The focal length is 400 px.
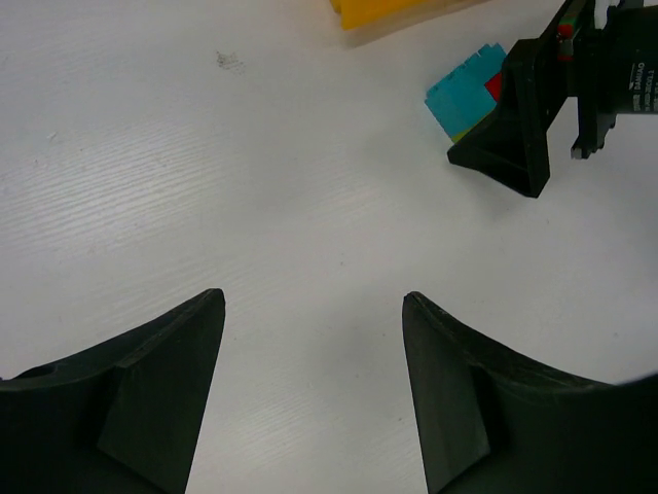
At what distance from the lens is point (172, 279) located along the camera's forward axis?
295mm

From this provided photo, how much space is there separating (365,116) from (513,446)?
0.977 feet

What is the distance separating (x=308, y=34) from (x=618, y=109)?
21.9cm

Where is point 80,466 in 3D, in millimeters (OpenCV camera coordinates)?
(-42, 36, 68)

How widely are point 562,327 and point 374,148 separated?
23.8 cm

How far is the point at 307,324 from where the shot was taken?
0.32m

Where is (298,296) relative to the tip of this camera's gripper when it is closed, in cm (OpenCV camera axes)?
(-1.5, 1.7, 16.5)

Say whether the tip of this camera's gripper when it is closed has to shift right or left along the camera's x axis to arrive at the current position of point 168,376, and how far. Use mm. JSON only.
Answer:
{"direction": "left", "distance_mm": 33}

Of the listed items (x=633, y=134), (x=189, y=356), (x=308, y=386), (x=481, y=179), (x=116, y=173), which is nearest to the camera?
(x=189, y=356)

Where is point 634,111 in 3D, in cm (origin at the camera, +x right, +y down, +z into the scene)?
(17.2, -7.9, 22.0)

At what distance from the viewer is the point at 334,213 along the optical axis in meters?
0.32

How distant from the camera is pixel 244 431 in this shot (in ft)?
1.01

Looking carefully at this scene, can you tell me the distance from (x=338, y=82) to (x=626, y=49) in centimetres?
18.6

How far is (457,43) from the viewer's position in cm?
34.0

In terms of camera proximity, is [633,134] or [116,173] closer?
[116,173]

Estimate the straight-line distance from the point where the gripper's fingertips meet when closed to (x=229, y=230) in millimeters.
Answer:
171

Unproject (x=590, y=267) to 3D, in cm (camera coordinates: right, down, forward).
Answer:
(24.8, 1.3, 37.1)

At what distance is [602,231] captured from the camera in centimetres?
37.4

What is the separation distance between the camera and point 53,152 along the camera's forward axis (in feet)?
0.91

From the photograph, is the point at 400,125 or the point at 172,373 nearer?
the point at 172,373

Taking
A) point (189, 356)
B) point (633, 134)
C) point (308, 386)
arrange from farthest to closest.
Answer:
point (633, 134) → point (308, 386) → point (189, 356)

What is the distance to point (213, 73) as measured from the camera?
0.979 ft

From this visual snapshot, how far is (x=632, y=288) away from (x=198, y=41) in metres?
0.44

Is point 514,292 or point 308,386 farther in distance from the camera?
point 514,292

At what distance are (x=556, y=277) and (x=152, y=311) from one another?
0.34 meters

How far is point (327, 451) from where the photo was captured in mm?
322

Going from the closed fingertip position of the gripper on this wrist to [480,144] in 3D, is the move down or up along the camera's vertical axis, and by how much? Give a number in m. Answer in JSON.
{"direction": "up", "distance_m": 0.091}
